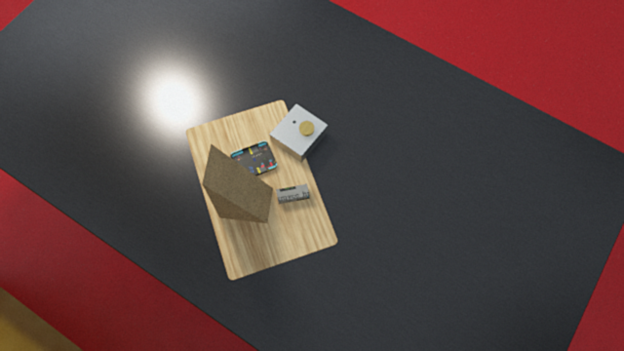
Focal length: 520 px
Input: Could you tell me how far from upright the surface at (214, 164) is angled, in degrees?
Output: 28
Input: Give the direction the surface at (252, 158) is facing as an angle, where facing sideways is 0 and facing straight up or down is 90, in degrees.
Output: 90
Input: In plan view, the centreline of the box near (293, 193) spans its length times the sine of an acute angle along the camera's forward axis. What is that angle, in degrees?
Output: 11
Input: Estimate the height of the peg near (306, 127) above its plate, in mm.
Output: 9
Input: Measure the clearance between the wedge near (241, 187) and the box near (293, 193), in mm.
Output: 8
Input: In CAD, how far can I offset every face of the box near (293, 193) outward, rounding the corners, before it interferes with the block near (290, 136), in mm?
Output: 56
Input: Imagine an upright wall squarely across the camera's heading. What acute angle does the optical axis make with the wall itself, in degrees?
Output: 23
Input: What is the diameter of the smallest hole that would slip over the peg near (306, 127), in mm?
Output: 33
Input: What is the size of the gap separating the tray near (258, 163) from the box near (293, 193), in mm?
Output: 50
